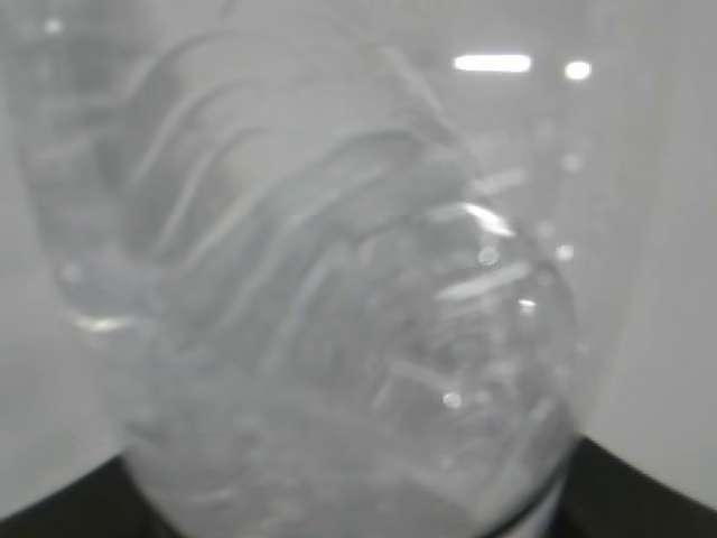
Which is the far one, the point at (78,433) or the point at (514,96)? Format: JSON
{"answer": "point at (514,96)"}
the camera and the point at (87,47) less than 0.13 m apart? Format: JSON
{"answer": false}
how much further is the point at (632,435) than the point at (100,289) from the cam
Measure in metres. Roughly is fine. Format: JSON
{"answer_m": 0.05}
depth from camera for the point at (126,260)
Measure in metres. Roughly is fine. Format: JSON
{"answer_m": 0.26}
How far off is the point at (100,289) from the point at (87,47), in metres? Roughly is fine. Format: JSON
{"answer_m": 0.12}
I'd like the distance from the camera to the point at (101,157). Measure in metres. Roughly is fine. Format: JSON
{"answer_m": 0.27}
